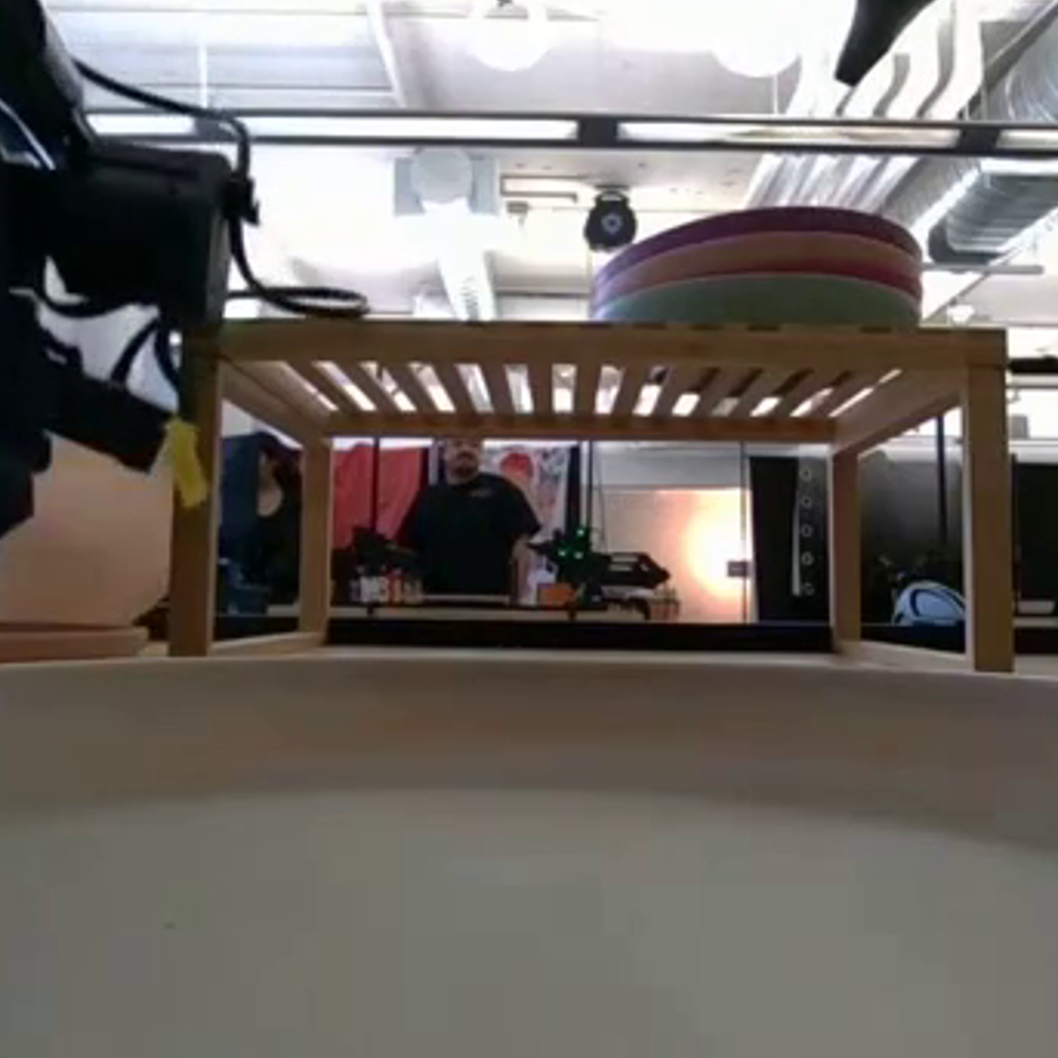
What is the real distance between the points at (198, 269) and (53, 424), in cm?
9.3
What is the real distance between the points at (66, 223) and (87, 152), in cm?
3.7
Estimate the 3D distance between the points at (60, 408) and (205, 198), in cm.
10.7
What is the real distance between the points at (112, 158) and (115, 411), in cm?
10.5
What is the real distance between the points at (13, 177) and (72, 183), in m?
0.025
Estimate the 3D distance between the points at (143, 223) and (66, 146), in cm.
5.2
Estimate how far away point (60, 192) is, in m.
0.395
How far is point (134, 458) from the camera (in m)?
0.439
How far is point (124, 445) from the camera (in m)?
0.437
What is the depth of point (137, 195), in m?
0.401
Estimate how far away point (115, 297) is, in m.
0.417
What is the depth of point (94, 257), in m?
0.400
